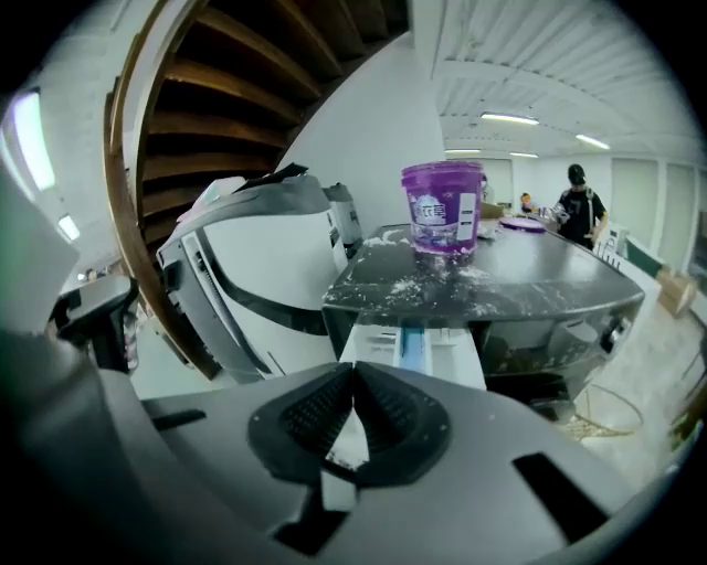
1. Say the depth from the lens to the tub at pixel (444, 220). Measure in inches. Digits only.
10.3
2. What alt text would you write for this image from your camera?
A purple bucket stands on a messy dark table near a curved wooden staircase.
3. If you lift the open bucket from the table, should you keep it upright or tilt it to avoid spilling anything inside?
Upright
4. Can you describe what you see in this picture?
A fisheye view past a black gripper shows a purple bucket on a dark glossy table scattered with white bits, with a curved wooden staircase on the left and a person in dark clothes in the bright room behind.
